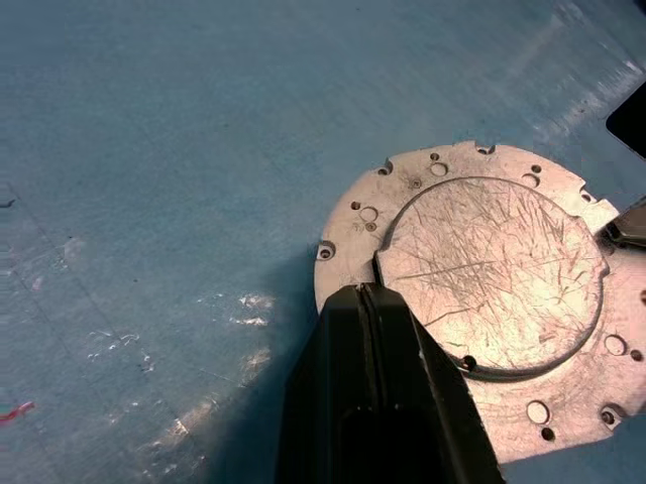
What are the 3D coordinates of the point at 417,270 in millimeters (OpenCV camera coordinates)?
(25, 7, 107)

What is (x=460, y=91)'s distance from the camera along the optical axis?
0.856 ft

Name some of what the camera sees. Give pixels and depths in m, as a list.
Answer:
- lid (496,278): 0.107 m

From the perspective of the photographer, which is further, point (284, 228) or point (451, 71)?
point (451, 71)

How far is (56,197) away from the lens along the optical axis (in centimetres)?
13.5

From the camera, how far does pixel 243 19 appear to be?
22.0 centimetres

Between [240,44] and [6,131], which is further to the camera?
[240,44]

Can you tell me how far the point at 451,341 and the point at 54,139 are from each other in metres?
0.153

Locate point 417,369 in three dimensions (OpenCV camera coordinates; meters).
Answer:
(0.015, 0.021, 0.066)

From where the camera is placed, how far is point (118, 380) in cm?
11.4

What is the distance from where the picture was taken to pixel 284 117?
191mm

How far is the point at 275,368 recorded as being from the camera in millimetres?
132

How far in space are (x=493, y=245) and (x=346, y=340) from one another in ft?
0.200

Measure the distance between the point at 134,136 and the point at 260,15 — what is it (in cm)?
12.0

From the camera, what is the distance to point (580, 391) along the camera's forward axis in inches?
3.78

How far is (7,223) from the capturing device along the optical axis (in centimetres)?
12.6

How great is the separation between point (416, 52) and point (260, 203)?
0.572 feet
